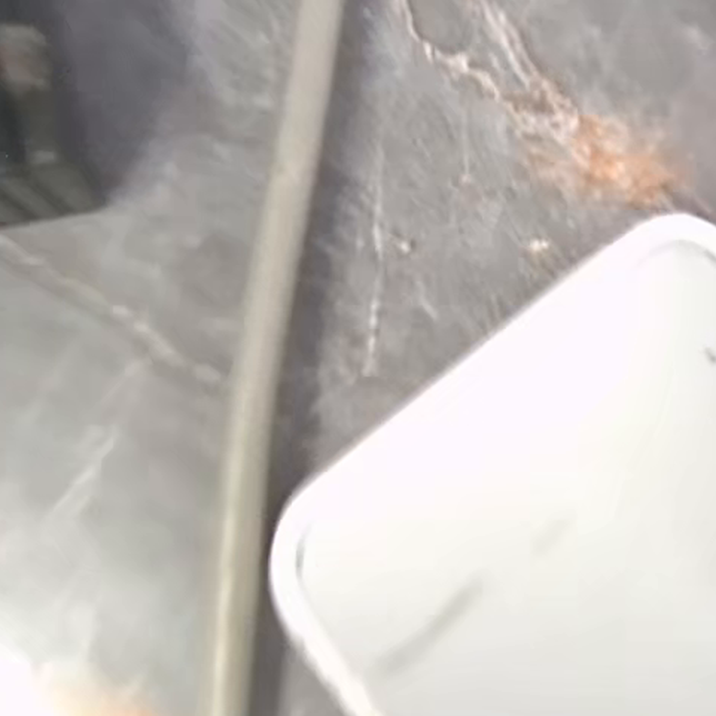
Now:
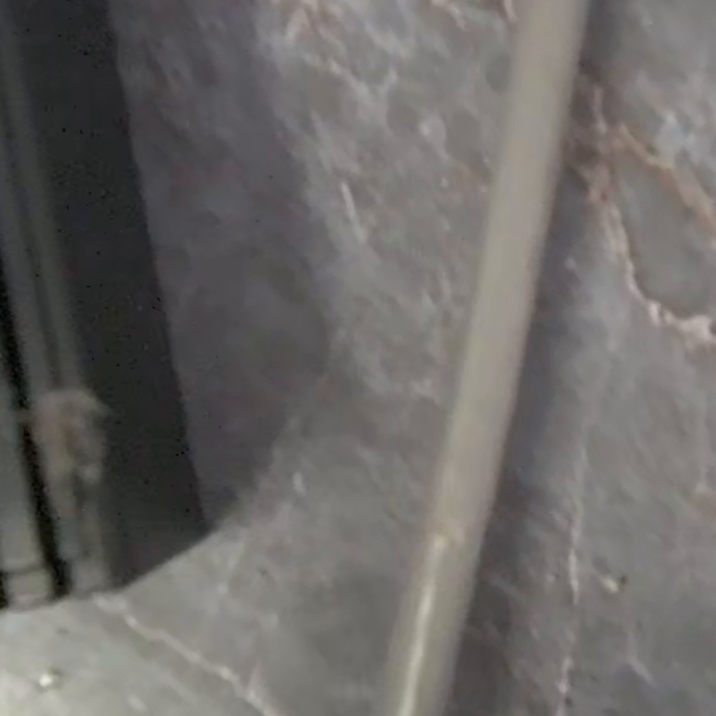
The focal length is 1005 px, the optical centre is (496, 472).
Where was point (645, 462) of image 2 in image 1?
[425, 158]
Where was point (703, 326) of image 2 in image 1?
[463, 62]
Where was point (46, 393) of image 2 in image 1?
[4, 26]
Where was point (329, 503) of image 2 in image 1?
[195, 185]
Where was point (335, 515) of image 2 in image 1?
[200, 194]
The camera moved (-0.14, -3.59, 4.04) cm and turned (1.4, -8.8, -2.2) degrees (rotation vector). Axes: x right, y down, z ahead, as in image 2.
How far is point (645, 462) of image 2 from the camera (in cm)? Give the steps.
Same point in image 1: (425, 158)
Lens distortion: small, but non-square pixels can throw off triangulation
Depth ~ 9.8 cm
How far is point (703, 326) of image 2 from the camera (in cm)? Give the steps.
Same point in image 1: (463, 62)
Lens distortion: small, but non-square pixels can throw off triangulation
Depth ~ 9.8 cm
